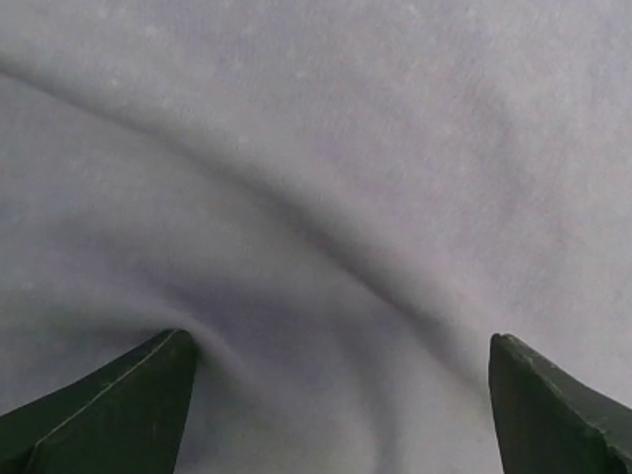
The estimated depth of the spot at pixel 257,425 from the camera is 17 cm.
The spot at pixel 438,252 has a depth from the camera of 17 cm.
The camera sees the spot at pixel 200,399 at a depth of 16 cm.
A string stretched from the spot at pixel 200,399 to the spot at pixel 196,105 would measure 7 cm.
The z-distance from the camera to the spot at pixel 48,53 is 14 cm.
